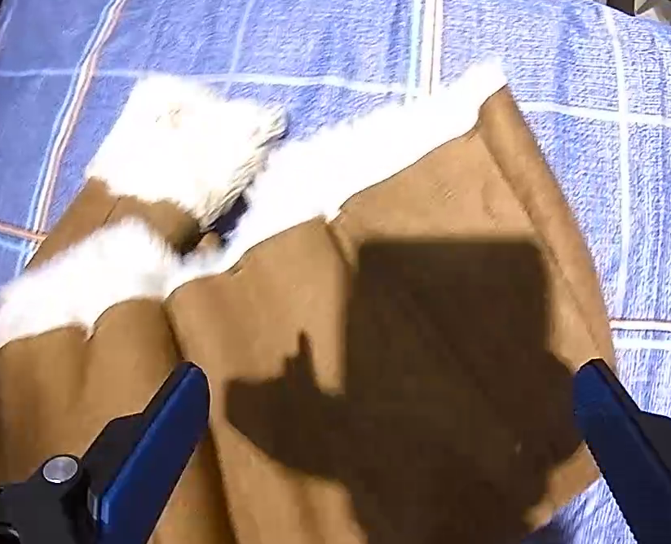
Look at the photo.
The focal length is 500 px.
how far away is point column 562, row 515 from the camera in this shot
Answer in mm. 294 mm
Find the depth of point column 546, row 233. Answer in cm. 23.7 cm
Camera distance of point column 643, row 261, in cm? 30.8 cm
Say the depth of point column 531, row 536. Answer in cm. 29.6 cm
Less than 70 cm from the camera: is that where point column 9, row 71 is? Yes
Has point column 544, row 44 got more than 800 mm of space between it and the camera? No
